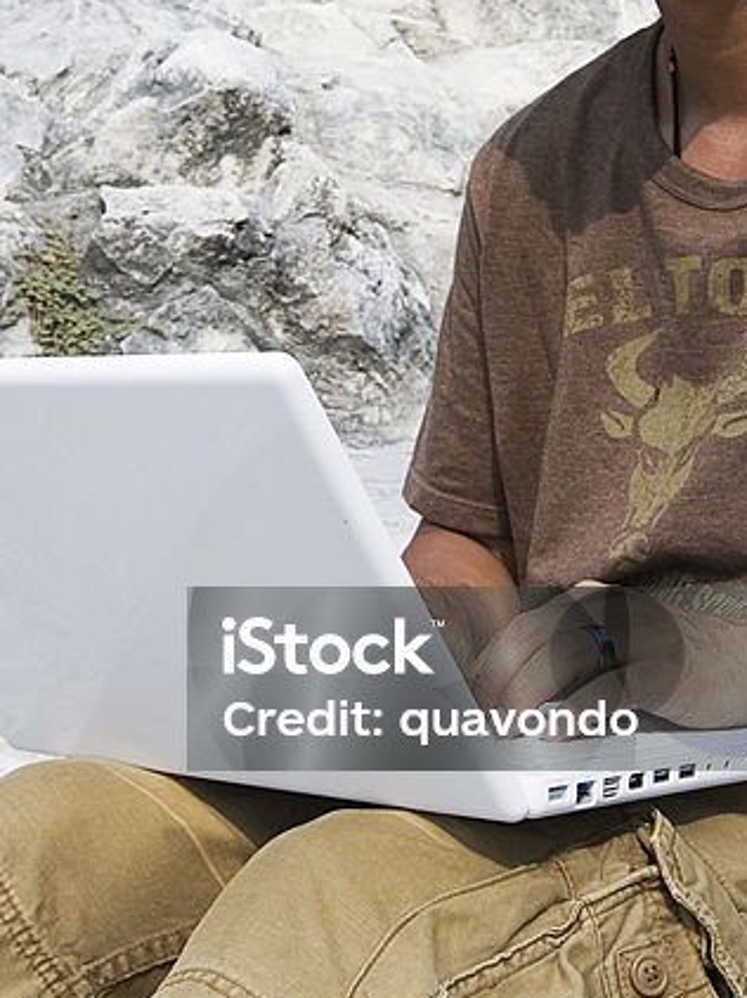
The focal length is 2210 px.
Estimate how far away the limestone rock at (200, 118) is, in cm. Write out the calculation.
Edges: (93, 118), (292, 118)
True size ≈ 38.6 cm
Size in the image = 292 − 93 = 199 px
Depth = focal length × true size / size in the image = 2210 × 38.6 / 199 = 428.7 cm
